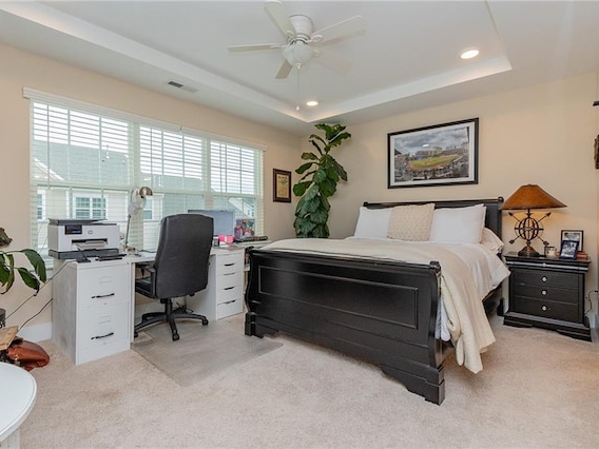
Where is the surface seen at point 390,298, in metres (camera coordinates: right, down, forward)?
(0.58, 0.47, 2.05)

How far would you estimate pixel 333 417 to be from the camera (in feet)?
5.58

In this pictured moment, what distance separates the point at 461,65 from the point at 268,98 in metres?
2.16

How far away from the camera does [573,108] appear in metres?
3.22

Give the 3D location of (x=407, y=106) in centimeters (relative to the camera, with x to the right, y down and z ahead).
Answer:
(135, -147, 406)

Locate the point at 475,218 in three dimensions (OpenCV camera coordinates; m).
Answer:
(1.79, -0.06, 3.33)

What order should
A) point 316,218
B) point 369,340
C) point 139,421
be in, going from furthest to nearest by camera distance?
point 316,218, point 369,340, point 139,421

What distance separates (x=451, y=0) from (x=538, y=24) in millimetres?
669

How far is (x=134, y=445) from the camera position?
1.48 meters

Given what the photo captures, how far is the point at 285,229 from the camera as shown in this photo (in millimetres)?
5168

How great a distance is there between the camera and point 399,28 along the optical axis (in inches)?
103

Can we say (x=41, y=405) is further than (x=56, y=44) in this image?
No

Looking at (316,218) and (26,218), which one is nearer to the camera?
(26,218)

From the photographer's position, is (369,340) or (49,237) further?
(49,237)

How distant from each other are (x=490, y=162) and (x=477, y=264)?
1.73m

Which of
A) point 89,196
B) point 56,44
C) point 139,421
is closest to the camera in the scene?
point 139,421

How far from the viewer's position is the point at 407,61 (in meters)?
3.17

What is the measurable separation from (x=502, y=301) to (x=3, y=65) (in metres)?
5.14

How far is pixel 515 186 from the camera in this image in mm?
3554

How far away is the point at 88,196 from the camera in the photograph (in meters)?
3.07

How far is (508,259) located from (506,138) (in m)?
1.39

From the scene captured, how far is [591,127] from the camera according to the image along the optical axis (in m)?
3.13

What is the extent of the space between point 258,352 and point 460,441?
1460 millimetres
